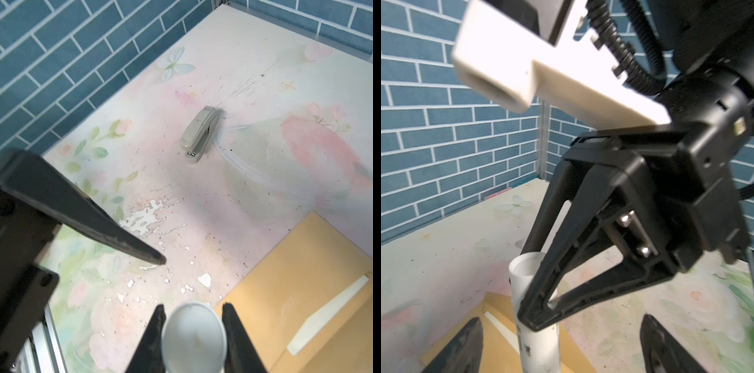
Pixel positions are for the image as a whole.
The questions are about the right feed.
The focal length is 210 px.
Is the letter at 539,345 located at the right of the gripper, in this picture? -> No.
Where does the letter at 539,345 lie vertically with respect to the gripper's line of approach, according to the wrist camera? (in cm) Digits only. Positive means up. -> -2.8
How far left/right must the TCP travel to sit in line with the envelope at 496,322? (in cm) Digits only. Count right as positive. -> -10.0
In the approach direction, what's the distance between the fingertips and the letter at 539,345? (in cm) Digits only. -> 0.9
